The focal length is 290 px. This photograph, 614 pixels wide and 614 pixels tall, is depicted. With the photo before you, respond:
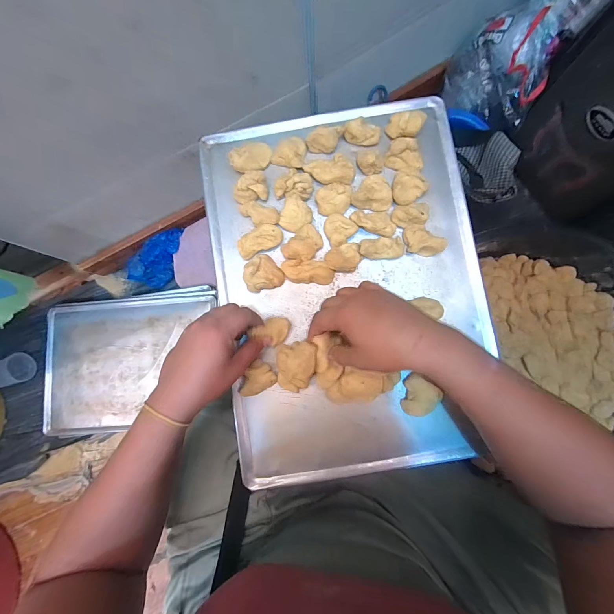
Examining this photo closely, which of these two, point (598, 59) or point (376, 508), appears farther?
point (598, 59)

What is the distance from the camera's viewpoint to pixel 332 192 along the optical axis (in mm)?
367

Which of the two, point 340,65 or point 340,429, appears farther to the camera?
point 340,65

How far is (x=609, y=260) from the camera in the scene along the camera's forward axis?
61.5cm

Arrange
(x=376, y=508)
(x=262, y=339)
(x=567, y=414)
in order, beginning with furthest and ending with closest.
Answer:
(x=376, y=508), (x=262, y=339), (x=567, y=414)

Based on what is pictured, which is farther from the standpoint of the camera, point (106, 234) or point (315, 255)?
point (106, 234)

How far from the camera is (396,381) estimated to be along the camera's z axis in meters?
0.341

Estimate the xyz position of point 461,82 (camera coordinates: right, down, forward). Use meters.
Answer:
(0.360, -0.522, 0.685)

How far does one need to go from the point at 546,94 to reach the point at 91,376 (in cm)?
126.4

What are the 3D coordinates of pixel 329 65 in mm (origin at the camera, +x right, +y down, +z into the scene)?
(44, -465, 567)

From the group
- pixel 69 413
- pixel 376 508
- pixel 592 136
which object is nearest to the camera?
pixel 376 508

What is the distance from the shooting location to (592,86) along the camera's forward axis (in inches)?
21.04

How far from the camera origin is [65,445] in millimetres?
804

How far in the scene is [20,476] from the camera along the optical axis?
809mm

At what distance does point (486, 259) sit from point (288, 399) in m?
0.605

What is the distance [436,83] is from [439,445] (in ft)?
2.729

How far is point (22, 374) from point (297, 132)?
96.3cm

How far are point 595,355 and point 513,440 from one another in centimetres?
60.5

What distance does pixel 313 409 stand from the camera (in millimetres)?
360

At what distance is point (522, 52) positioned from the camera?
57.1cm

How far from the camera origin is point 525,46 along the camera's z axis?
1.860 feet

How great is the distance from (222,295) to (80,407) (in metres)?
0.693

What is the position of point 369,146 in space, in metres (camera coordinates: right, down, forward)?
(0.081, -0.207, 0.379)
